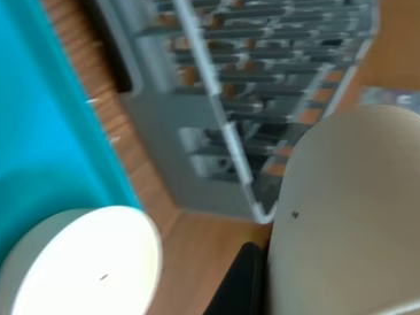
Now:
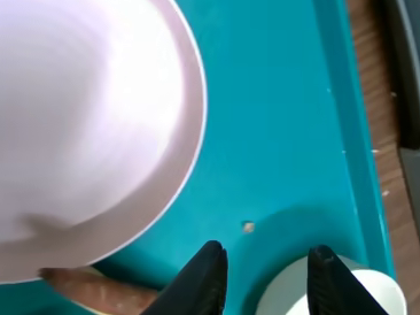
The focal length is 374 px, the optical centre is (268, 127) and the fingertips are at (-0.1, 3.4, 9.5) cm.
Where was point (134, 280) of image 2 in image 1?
out of view
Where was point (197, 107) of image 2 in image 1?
out of view
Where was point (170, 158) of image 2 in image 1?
out of view
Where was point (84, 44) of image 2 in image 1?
out of view
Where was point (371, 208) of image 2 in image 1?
[101, 155]
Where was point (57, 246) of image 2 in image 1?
out of view
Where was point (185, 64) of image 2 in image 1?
out of view
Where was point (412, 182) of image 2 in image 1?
[136, 123]
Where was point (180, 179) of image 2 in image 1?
out of view
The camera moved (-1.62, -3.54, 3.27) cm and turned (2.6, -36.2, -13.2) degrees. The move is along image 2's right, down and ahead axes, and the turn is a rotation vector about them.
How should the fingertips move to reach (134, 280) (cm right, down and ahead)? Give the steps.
Match in image 1: out of view, so can't triangulate
Estimated depth ≈ 24.0 cm
Right of the camera = (x − centre x) × depth ÷ focal length = (134 − 268) × 24.0 ÷ 374 = -8.6 cm
Down from the camera = (y − centre y) × depth ÷ focal length = (280 − 127) × 24.0 ÷ 374 = 9.8 cm
Offset = (right, down, depth) − fingertips = (-8.6, 9.8, 24.0) − (-0.1, 3.4, 9.5) = (-8.5, 6.4, 14.5) cm
Between the fingers? no
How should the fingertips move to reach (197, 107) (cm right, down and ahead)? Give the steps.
Match in image 1: out of view, so can't triangulate
Estimated depth ≈ 22.0 cm
Right of the camera = (x − centre x) × depth ÷ focal length = (197 − 268) × 22.0 ÷ 374 = -4.2 cm
Down from the camera = (y − centre y) × depth ÷ focal length = (107 − 127) × 22.0 ÷ 374 = -1.2 cm
Offset = (right, down, depth) − fingertips = (-4.2, -1.2, 22.0) − (-0.1, 3.4, 9.5) = (-4.1, -4.6, 12.5) cm
Between the fingers? no
